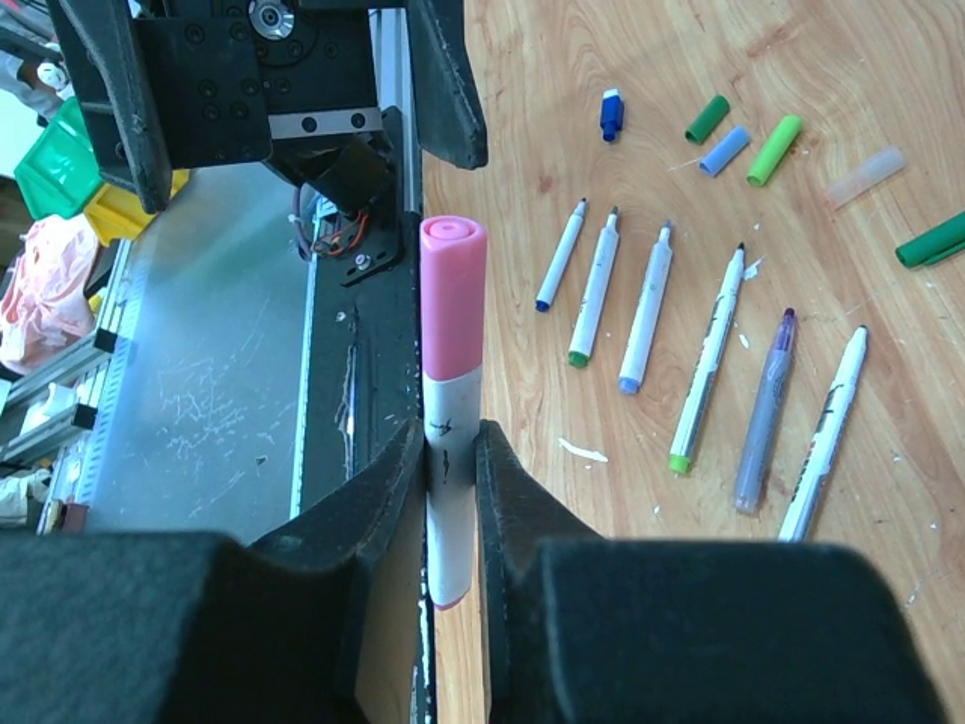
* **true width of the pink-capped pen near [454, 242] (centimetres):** 1.2
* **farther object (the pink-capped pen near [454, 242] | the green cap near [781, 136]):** green cap
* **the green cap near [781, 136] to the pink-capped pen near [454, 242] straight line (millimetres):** 311
